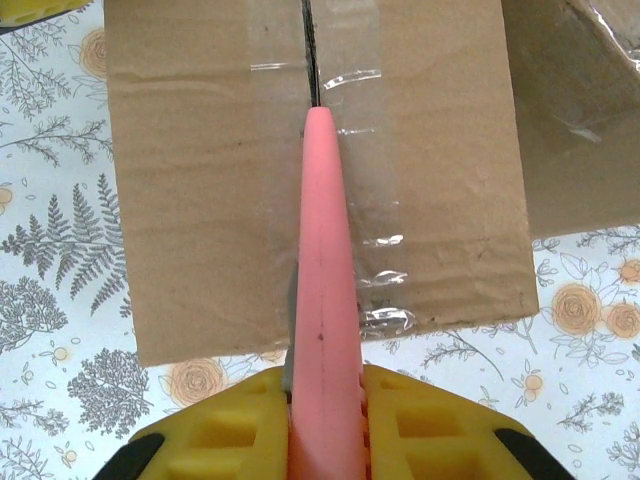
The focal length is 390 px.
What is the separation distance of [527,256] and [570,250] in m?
0.21

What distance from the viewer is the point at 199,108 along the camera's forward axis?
12.7 cm

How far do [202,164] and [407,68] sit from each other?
0.08 meters

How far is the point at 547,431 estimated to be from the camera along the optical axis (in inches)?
11.58

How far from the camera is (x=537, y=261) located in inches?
11.86

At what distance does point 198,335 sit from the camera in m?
0.12

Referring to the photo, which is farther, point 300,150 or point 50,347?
point 50,347

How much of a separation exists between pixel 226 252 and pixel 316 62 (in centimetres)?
7.0

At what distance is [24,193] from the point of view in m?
0.28

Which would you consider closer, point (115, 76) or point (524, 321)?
point (115, 76)

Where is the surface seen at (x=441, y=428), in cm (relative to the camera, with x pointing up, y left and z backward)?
(-3.5, -2.2, -7.2)

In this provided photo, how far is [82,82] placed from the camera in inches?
11.37

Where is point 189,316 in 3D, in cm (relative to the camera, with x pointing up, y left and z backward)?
(-2.4, 4.2, -12.2)

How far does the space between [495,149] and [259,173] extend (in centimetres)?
8.1

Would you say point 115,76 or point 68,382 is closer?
point 115,76

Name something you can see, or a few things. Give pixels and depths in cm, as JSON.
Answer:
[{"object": "box", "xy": [201, 181], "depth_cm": 12.5}, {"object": "pink cutter", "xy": [324, 251], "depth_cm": 8.7}]

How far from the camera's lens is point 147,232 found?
0.12 metres

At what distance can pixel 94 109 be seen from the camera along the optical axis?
0.29 meters
